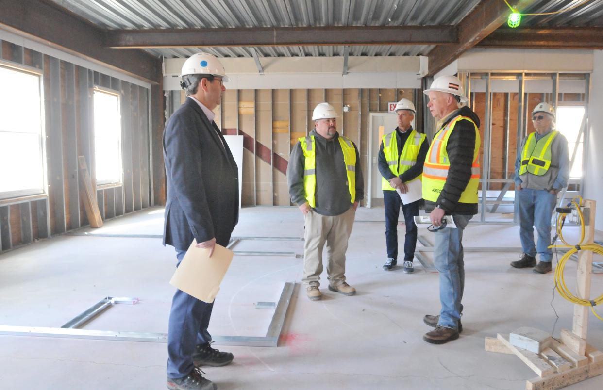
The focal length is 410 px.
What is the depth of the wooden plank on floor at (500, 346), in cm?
257.2
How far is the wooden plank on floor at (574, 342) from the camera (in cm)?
236.7
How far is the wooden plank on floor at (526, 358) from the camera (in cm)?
226.4
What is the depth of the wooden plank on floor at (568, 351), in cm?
232.8
